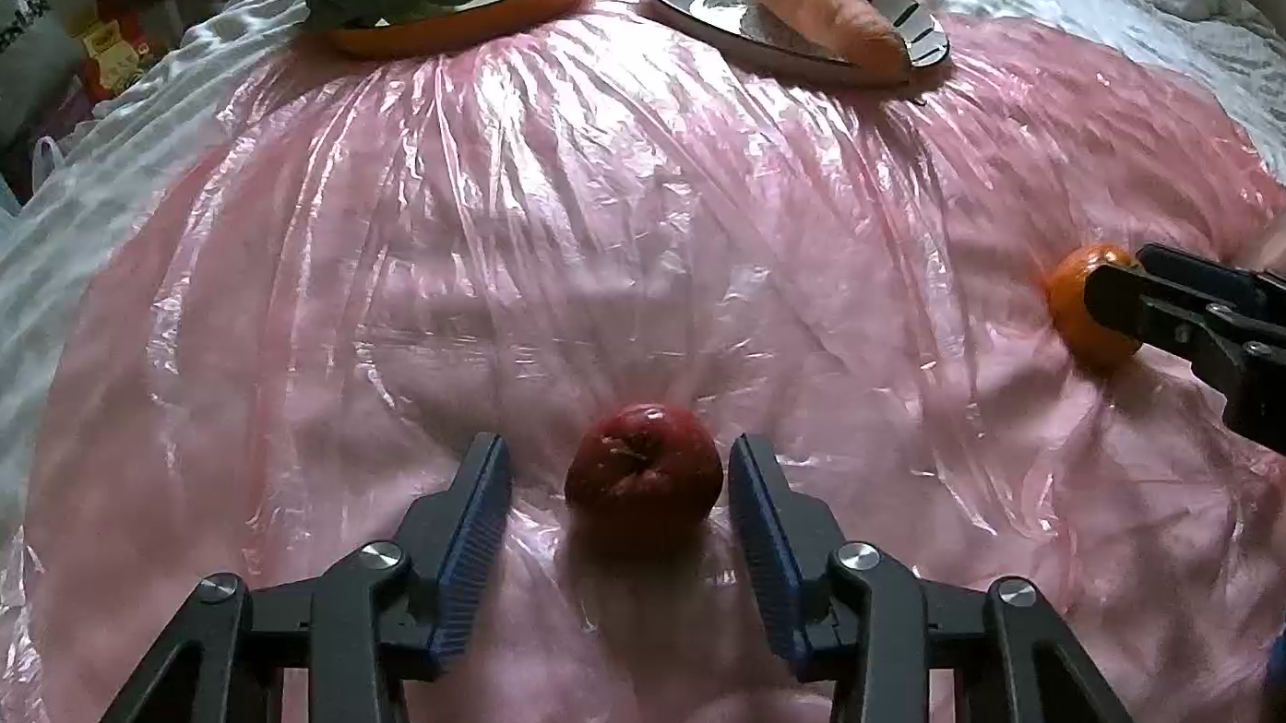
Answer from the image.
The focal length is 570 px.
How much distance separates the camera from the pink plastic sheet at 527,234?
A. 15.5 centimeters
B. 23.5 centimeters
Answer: A
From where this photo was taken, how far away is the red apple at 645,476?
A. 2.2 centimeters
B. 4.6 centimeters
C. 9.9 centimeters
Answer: C
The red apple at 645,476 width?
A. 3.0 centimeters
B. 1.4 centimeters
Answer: A
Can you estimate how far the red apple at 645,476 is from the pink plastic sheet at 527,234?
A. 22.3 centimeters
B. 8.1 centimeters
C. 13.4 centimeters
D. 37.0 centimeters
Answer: B
